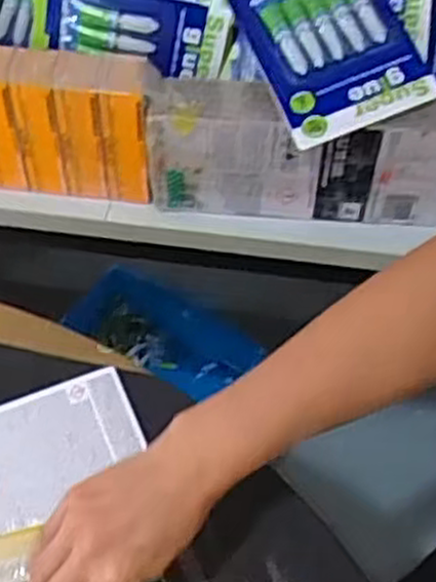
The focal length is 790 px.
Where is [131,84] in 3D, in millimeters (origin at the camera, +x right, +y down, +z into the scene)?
(-71, -162, 662)

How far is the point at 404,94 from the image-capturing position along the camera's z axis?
0.65 m

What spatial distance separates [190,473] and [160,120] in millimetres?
317

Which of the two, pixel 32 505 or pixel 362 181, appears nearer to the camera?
pixel 32 505

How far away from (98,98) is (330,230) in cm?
23.3

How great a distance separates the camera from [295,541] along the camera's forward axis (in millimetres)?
560

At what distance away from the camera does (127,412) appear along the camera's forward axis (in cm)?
61.8

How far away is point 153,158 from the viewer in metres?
0.69

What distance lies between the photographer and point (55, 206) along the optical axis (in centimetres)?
75.4

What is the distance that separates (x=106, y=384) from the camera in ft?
2.06

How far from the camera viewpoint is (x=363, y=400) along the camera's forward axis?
1.560 ft

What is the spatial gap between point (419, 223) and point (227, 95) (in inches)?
7.90

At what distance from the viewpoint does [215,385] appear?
1540 mm

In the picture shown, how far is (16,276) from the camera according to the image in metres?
1.61

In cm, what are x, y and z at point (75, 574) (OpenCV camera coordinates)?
(-8.3, 16.5, 43.8)

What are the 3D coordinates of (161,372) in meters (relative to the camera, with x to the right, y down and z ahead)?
(-0.112, 0.162, 1.565)

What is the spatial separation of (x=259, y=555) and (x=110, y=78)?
39.2 cm

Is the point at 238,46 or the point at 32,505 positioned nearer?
the point at 32,505

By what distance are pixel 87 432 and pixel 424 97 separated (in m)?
0.36

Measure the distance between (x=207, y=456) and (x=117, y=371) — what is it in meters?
0.19
